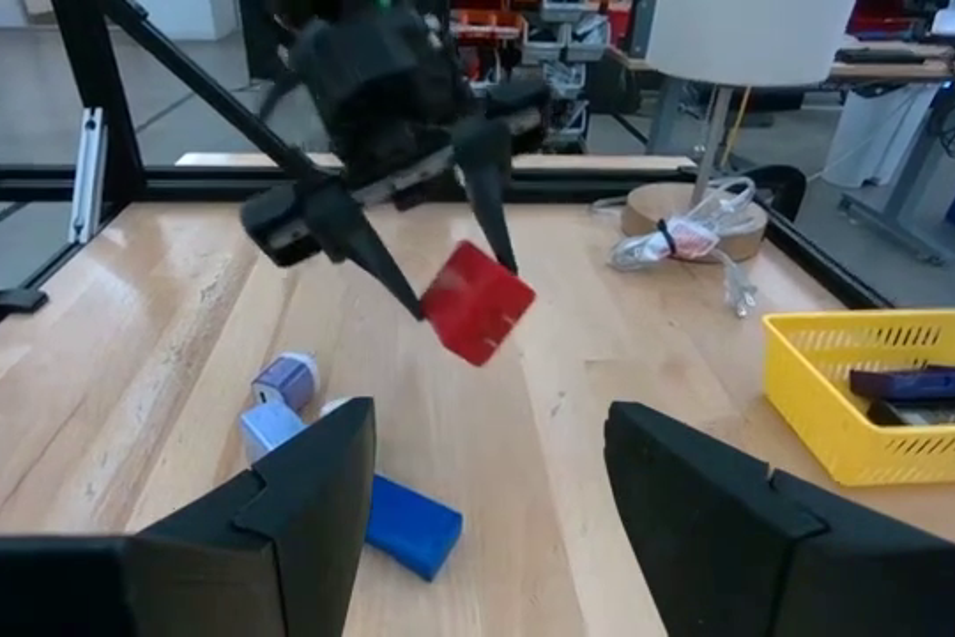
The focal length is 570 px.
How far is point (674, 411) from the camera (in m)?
0.387
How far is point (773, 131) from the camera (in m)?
3.595
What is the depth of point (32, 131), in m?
2.984
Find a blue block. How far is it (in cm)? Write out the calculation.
Location: (416, 524)
Opposite edges: (392, 557), (422, 496)
Apparent size = √((422 − 392)² + (557 − 496)²) = 68 px
Physical size ≈ 3.4 cm
Distance = focal length × physical size / apparent size = 570 × 3.4 / 68 = 28.5 cm
